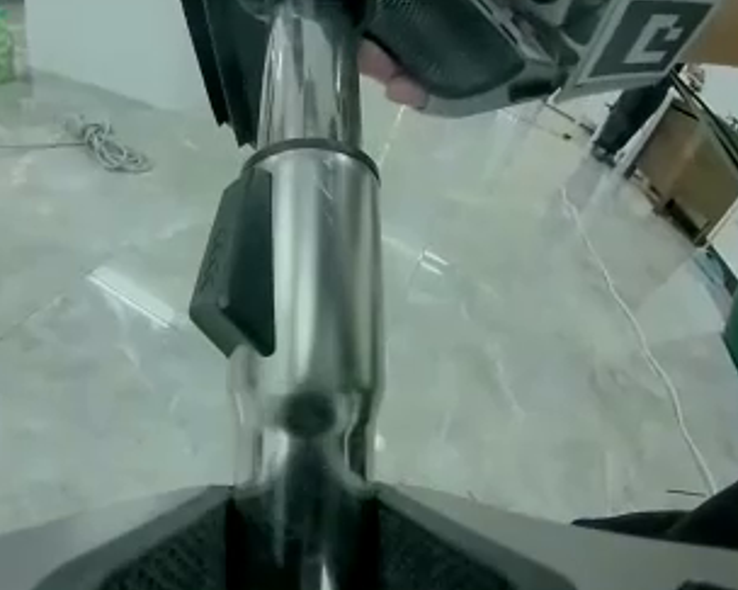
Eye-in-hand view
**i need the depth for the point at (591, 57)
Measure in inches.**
4.9

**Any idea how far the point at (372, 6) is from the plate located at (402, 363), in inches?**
no plate visible

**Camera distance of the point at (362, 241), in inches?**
4.5

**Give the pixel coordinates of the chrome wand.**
(309, 180)

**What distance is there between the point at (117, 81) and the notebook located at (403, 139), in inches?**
not found

